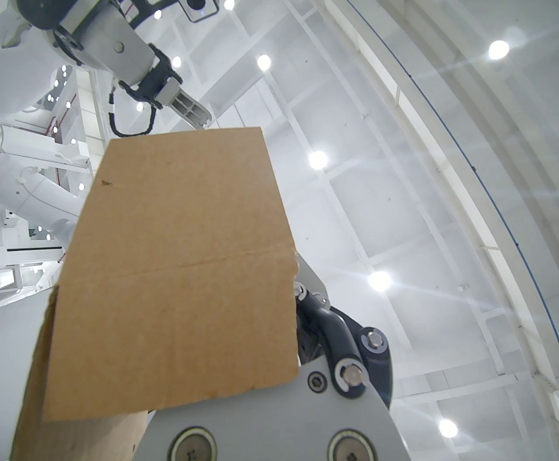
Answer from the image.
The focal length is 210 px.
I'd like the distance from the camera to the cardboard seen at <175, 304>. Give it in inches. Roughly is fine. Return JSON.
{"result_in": 2}
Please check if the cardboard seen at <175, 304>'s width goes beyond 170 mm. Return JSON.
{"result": false}
